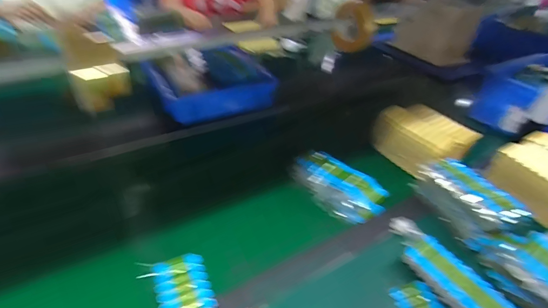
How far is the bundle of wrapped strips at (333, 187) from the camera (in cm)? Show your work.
Endpoints: (292, 164), (383, 211)
Physical span ~ 20.6 cm
Span in the image = sqrt((383 - 292)**2 + (211 - 164)**2) = 102 px
Focal length ~ 310 px
Depth = focal length * physical span / span in the image = 310 * 20.6 / 102 = 62.6 cm
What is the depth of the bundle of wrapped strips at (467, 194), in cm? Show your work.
Endpoints: (420, 165), (515, 229)
Physical span ~ 21.8 cm
Span in the image = sqrt((515 - 420)**2 + (229 - 165)**2) = 115 px
Depth = focal length * physical span / span in the image = 310 * 21.8 / 115 = 58.8 cm
